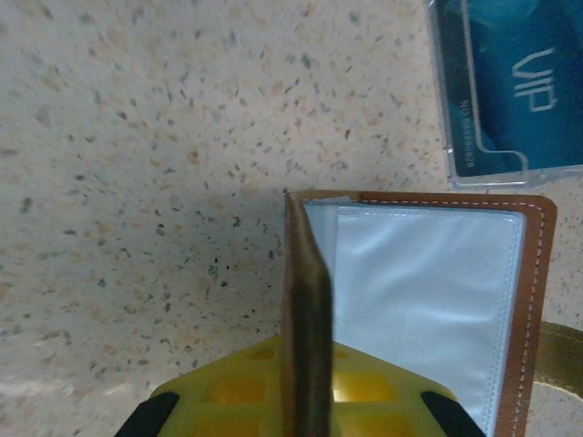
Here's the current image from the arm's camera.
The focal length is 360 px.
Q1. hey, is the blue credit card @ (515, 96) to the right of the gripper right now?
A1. yes

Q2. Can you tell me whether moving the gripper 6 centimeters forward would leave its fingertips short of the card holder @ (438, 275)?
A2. no

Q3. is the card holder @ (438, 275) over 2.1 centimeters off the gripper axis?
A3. yes

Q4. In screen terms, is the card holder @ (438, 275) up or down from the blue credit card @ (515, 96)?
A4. down

